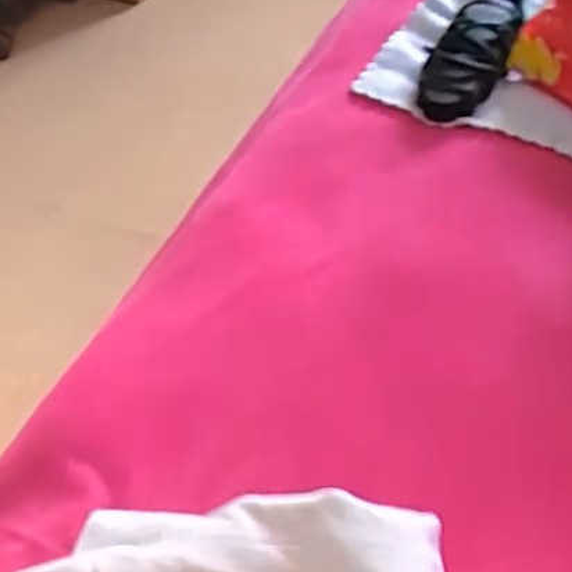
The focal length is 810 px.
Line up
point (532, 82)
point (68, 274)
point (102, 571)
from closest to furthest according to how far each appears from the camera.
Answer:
point (102, 571) < point (532, 82) < point (68, 274)

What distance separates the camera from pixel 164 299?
563 mm

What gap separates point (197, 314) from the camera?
537 millimetres

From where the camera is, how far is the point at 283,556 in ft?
1.209

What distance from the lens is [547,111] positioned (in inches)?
24.01

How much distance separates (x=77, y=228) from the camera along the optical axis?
1.432m

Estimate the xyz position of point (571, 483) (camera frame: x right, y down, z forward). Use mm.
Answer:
(155, 107, 436)

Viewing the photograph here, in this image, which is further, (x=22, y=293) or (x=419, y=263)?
(x=22, y=293)

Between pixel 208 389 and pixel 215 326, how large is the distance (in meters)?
0.046

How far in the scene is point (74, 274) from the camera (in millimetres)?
1465

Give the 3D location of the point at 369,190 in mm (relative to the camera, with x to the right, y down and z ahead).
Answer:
(59, -67, 570)

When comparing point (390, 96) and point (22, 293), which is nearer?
point (390, 96)

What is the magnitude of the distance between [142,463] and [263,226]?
18.3cm

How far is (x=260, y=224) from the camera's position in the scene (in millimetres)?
573

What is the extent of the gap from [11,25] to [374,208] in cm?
137.1

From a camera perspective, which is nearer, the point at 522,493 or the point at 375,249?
the point at 522,493

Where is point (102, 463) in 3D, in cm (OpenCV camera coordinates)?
(-11.0, 10.6, 48.8)

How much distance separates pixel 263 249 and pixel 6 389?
111.4 cm

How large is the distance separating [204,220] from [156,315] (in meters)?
0.099

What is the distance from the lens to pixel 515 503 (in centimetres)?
43.0

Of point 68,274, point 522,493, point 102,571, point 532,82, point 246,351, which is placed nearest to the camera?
point 102,571

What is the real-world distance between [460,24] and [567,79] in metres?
0.106

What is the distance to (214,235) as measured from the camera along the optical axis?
23.20 inches
